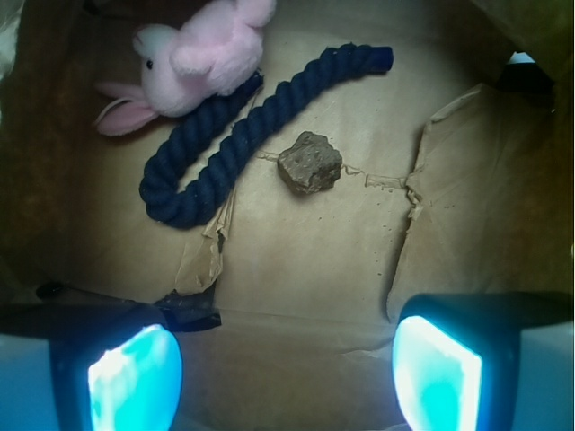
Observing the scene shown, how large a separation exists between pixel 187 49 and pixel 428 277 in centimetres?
17.1

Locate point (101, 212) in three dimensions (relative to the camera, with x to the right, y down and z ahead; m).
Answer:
(-0.095, -0.004, 0.160)

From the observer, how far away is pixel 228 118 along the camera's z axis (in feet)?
0.506

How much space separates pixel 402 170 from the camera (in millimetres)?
173

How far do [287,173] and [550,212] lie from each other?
0.476ft

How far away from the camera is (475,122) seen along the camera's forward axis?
16.6cm

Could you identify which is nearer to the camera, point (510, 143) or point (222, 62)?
point (222, 62)

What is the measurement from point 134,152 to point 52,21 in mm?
69

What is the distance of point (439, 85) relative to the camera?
16.7cm

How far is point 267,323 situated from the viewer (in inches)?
6.77

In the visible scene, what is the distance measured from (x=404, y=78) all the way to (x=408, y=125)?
27 millimetres

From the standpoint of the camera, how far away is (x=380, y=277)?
176 millimetres

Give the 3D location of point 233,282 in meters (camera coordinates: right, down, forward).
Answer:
(-0.023, 0.036, 0.170)

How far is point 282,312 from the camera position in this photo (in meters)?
0.173

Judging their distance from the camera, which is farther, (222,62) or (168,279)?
(168,279)

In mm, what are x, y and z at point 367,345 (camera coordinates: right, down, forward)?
(55, 74, 173)

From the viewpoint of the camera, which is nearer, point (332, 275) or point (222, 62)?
point (222, 62)

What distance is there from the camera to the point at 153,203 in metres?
0.145

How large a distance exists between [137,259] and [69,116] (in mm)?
86

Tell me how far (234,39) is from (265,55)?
0.049 metres

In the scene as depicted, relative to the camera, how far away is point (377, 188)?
0.174 metres
